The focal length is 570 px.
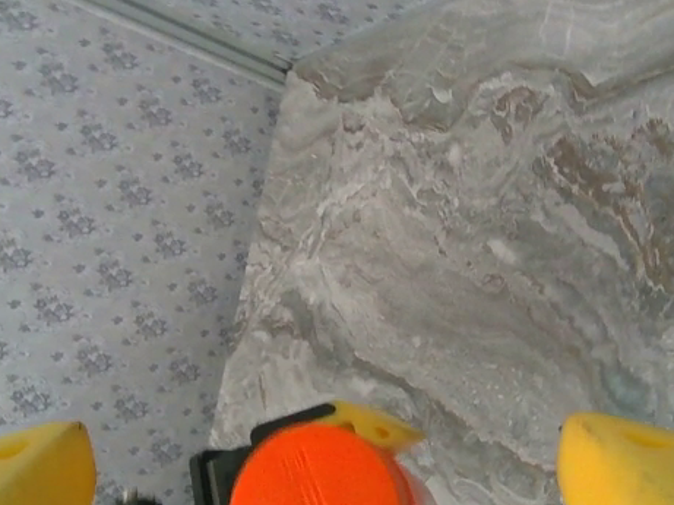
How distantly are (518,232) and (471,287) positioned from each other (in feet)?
0.199

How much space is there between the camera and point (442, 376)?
48.1 cm

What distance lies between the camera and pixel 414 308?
52.3 cm

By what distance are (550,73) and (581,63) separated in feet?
0.085

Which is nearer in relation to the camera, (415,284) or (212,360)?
(415,284)

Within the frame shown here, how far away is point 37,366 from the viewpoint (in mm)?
716

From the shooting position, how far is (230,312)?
86.7 centimetres

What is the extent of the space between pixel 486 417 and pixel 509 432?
0.023 m

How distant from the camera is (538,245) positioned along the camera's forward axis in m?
0.433

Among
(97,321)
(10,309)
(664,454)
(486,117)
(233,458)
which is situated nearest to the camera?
(664,454)

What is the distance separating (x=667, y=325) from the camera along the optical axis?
34.9 centimetres

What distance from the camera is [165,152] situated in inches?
31.45

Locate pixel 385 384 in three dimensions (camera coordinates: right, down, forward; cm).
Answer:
(4.4, 12.1, 53.5)

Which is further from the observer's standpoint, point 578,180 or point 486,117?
point 486,117

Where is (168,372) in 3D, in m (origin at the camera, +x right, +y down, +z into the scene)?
(-0.241, 0.171, 0.816)

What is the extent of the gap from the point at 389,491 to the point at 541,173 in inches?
13.51

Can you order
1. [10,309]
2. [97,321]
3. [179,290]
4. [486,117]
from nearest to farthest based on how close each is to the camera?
[486,117], [10,309], [97,321], [179,290]

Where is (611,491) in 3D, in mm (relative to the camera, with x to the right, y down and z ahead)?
(38, 33, 81)

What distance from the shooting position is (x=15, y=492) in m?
0.072

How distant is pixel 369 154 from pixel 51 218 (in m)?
0.416

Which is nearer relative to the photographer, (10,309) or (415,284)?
(415,284)

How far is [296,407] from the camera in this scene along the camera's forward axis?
0.639m

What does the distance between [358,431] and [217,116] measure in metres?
0.689
